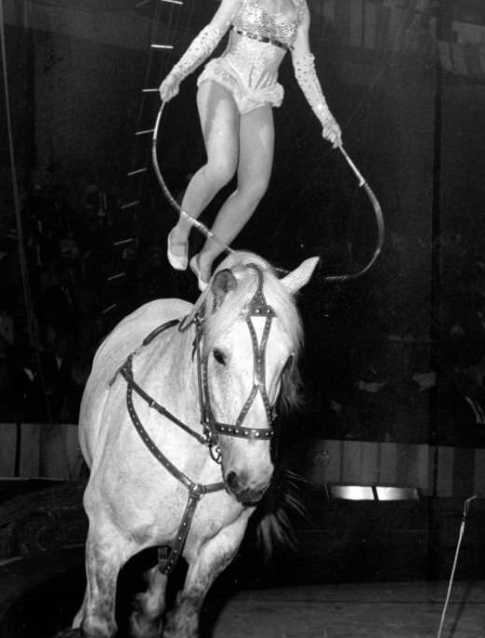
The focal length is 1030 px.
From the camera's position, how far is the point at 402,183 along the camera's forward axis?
18.9 feet

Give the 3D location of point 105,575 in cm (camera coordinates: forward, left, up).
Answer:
(332, 43, -81)

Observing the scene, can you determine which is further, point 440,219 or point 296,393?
point 440,219

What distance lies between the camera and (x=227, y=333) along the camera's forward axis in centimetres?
290

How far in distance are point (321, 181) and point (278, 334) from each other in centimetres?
237

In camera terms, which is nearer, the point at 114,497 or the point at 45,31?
the point at 114,497

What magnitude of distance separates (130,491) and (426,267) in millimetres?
3468

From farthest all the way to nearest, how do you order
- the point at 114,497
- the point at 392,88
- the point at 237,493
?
the point at 392,88 → the point at 114,497 → the point at 237,493

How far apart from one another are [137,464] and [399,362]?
12.0 feet

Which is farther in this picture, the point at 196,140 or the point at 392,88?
the point at 392,88

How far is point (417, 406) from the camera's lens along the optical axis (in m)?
7.47

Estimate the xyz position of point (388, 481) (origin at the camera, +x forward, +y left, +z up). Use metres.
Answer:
(7.39, -1.04, -1.15)

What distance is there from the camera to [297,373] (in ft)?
10.2

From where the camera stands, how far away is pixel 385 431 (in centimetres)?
742

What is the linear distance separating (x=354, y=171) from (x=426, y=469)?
10.2 feet

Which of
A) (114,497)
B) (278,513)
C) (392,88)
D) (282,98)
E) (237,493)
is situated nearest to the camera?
(237,493)

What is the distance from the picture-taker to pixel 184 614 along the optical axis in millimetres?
3248

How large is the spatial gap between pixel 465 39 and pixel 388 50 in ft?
2.69

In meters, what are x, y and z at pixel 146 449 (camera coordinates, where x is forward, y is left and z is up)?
(3.28, 0.30, -0.41)

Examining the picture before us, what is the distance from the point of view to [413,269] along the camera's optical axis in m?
6.17

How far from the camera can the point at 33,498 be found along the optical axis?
5.25 m

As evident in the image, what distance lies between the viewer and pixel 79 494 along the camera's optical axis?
5213mm

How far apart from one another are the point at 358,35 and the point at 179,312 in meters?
2.19
